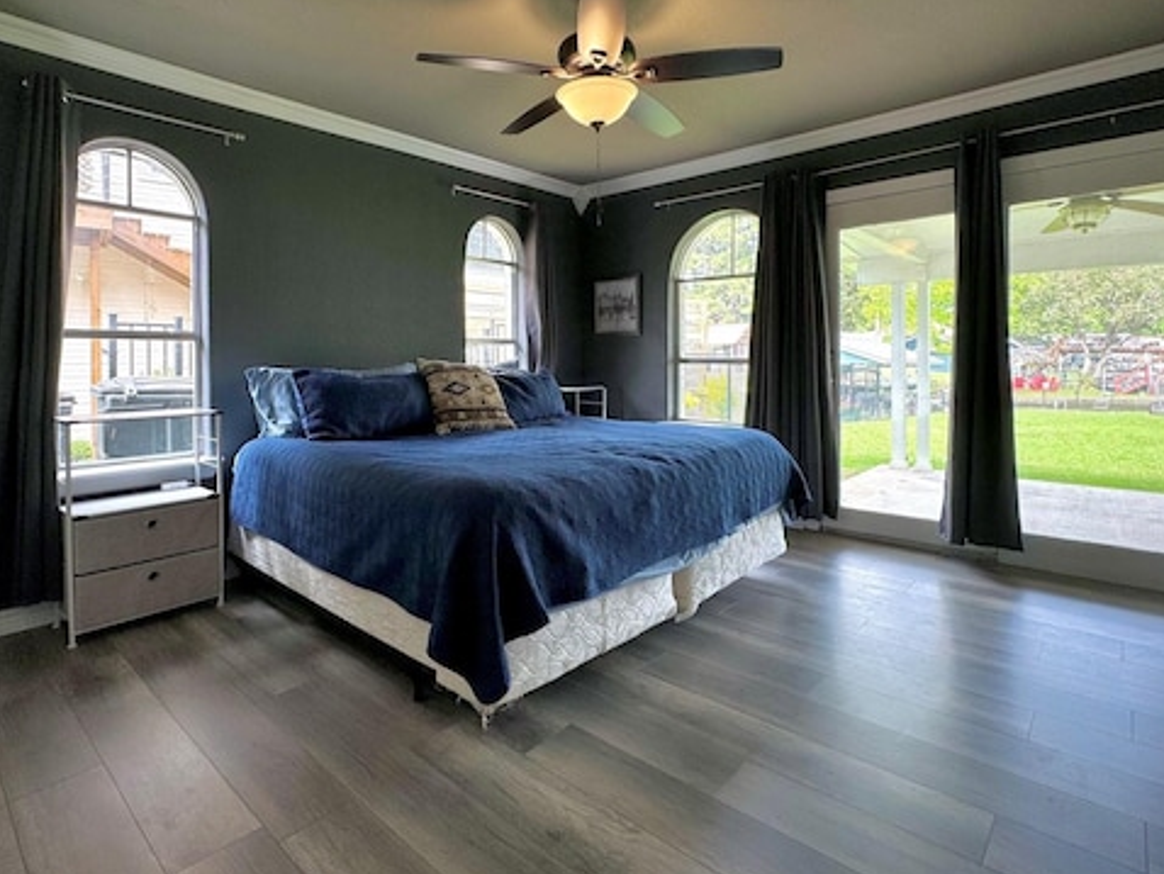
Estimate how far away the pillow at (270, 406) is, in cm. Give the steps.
Edges: (274, 366), (274, 437)
Real span: about 36.3 cm
Span in pixels = 437 - 366 = 71 px
Focal length: about 650 px
Distance = focal length * real span / span in pixels = 650 * 36.3 / 71 = 332.3 cm
